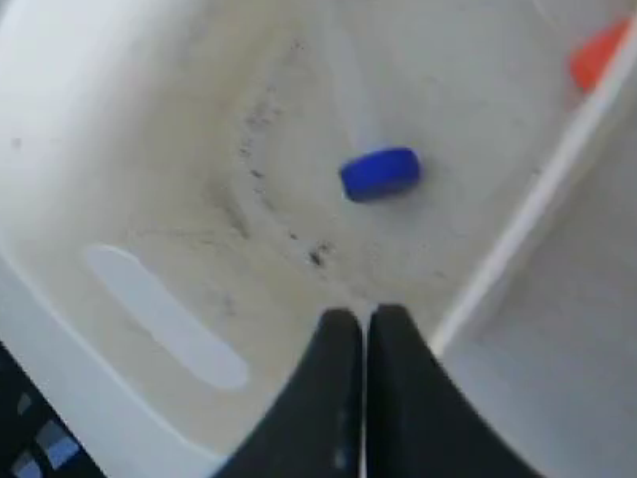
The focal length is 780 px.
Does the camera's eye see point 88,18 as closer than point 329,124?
Yes

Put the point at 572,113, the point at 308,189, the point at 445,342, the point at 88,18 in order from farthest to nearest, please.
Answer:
the point at 308,189
the point at 572,113
the point at 88,18
the point at 445,342

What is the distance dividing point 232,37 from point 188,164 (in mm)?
63

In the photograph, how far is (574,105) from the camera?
31.6 cm

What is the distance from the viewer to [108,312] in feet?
0.904

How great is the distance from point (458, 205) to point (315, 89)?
89 millimetres

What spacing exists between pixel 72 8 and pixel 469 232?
0.180 meters

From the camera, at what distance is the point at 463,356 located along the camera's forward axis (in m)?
0.338

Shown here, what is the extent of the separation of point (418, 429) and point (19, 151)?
0.226m

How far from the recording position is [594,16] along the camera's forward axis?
0.312 metres

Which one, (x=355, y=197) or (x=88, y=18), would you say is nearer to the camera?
(x=88, y=18)

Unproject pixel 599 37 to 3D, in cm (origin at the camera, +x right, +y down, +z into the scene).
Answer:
(11.2, -8.0, 30.0)

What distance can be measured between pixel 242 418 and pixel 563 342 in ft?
0.442

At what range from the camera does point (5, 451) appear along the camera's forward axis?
0.459 m

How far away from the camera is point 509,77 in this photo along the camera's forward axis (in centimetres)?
32.8

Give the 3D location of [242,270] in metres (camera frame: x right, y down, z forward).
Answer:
(-0.034, 0.014, 0.359)

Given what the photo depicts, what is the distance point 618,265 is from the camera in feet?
1.020

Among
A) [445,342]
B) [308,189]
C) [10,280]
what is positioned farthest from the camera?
[10,280]

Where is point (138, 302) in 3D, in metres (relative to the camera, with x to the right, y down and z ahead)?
(-0.066, 0.023, 0.297)

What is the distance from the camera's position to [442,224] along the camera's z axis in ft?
1.117

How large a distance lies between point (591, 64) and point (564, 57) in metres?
0.026

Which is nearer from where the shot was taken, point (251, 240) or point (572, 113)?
point (572, 113)

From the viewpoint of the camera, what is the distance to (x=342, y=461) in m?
0.079
